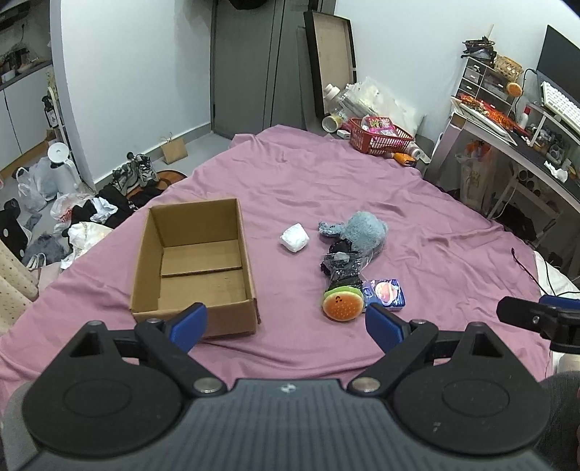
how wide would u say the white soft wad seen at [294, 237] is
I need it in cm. 4.6 cm
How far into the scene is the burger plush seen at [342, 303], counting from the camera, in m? 0.360 m
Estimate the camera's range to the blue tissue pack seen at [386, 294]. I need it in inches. 15.5 in
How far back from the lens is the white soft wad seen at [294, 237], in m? 0.464 m
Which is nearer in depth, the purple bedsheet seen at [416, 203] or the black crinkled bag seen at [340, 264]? the black crinkled bag
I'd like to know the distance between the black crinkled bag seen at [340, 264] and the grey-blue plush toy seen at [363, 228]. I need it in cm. 7.2 cm
